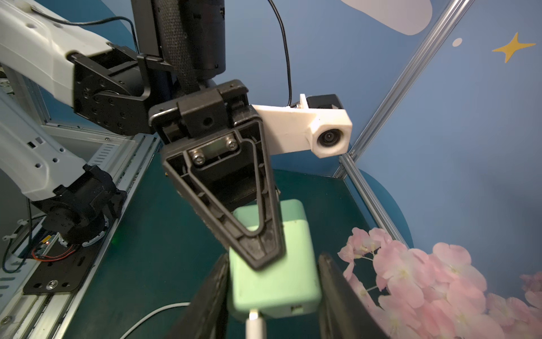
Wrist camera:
How far is the case at (273, 281) laterally from where the fingertips are?
left: 0.4 centimetres
